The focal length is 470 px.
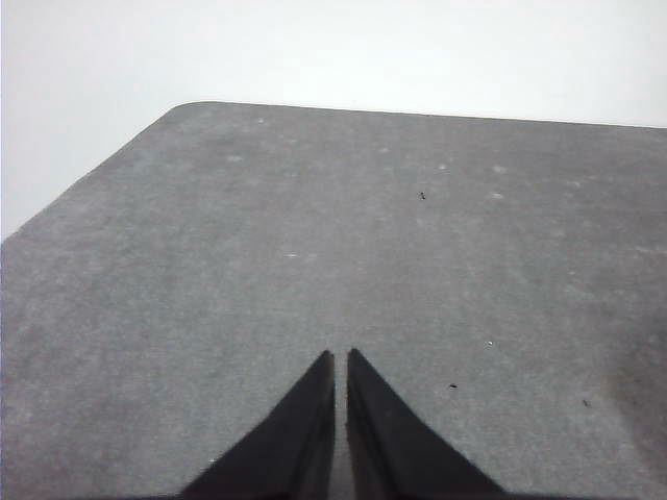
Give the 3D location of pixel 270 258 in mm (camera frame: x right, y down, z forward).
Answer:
(-57, 7, 376)

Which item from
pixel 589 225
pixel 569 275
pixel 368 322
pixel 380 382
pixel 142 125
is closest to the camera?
pixel 380 382

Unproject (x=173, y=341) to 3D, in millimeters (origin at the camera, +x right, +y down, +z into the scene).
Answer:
(-104, 56, 295)

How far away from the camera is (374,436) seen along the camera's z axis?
80 millimetres

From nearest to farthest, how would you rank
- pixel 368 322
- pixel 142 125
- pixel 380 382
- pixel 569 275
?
pixel 380 382 < pixel 368 322 < pixel 569 275 < pixel 142 125

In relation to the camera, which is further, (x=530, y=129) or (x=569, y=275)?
(x=530, y=129)

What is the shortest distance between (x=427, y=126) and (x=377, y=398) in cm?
62.2

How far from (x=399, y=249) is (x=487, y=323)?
0.337ft

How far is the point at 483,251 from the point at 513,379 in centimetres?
14.2

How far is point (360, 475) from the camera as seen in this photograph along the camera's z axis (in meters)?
0.100

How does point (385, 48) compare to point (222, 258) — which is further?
point (385, 48)

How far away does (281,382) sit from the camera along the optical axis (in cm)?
26.9

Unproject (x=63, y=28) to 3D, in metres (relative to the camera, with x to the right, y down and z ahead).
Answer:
(-0.391, -0.312, 0.666)

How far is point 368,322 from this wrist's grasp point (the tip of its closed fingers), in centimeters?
19.4

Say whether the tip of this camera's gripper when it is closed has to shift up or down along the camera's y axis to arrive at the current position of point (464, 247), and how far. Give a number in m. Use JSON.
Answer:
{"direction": "up", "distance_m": 0.032}

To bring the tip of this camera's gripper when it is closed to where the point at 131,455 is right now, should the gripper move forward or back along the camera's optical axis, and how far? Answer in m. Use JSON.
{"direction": "forward", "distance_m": 0.106}

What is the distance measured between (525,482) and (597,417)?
6.5 centimetres

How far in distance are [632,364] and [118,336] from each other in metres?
0.319

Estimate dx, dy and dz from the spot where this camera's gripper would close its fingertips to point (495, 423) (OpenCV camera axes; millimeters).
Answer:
(81, 62, 129)

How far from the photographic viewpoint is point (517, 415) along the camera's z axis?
257 millimetres

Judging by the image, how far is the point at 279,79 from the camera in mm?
698

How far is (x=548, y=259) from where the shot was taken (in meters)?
0.390

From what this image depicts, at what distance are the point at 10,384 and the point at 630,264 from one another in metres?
0.442

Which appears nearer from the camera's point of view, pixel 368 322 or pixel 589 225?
pixel 368 322

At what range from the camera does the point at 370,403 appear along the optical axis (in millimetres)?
92

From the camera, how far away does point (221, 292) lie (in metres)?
0.338

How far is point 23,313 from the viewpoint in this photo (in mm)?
312
